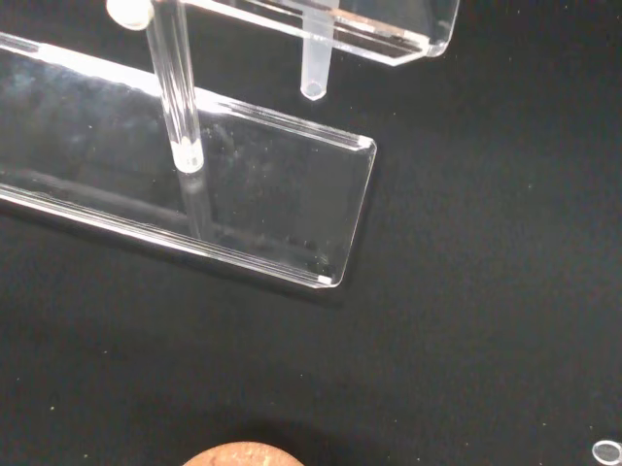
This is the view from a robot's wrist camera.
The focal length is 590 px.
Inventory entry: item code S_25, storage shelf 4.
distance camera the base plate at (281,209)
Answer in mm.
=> Around 329mm.
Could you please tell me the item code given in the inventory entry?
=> S_25
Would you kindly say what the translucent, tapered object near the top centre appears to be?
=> It appears to be a small plastic tube with a narrowed lower end.
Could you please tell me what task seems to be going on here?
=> It looks like a robot or hand-held gripper is working with small tubes and a clear plastic rack.
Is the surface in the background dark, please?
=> Yes, it is.
